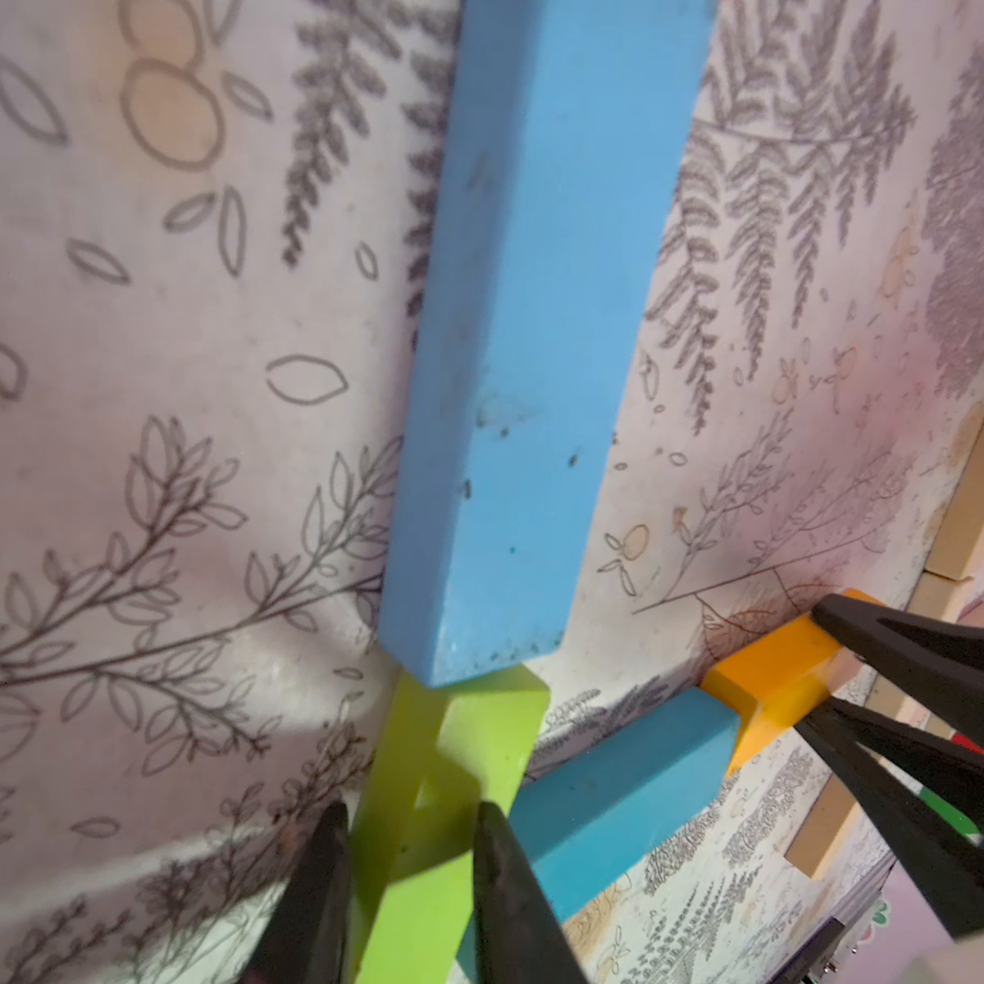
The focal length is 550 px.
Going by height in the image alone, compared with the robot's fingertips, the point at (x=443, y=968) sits lower.
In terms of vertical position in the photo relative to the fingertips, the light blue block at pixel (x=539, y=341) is further up.
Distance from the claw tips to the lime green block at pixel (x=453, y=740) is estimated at 2.2 cm.
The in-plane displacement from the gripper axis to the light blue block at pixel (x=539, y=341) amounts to 1.4 cm right and 7.5 cm up.
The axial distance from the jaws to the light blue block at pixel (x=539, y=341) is 0.6 cm.
